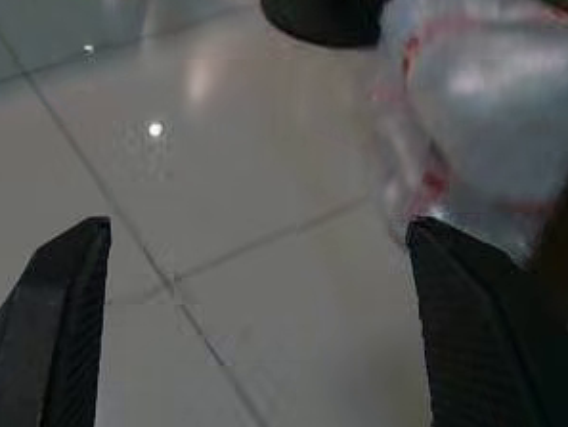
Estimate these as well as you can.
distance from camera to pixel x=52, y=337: 81 millimetres
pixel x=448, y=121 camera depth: 1029 millimetres
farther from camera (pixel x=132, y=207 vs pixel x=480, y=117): Pixel x=132, y=207
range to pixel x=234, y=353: 1034 millimetres
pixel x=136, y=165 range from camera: 1242 millimetres
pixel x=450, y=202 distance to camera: 1121 millimetres
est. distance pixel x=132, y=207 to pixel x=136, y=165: 93 millimetres
